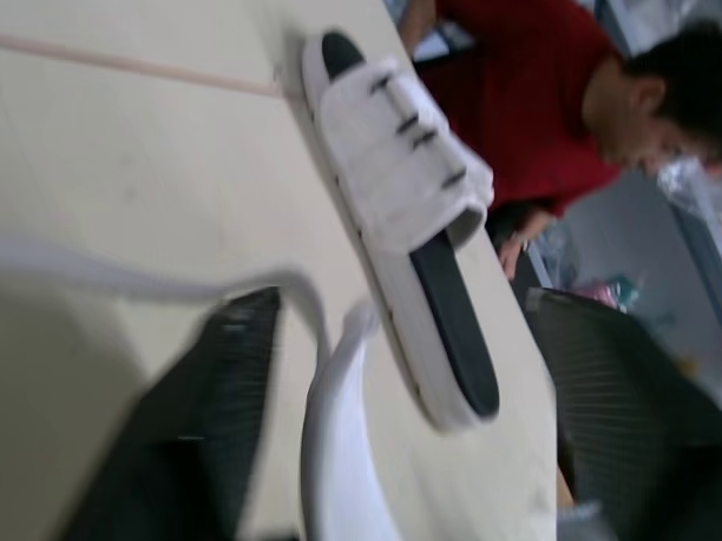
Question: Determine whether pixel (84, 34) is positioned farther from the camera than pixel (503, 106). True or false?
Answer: False

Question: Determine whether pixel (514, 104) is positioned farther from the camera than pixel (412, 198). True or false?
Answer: True

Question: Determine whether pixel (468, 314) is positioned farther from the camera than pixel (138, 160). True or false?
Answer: True

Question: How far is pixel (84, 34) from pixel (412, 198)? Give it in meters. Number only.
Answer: 0.161

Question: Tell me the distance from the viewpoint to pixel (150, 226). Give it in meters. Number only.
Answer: 0.137

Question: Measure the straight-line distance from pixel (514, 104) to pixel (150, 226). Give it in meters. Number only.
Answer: 0.858

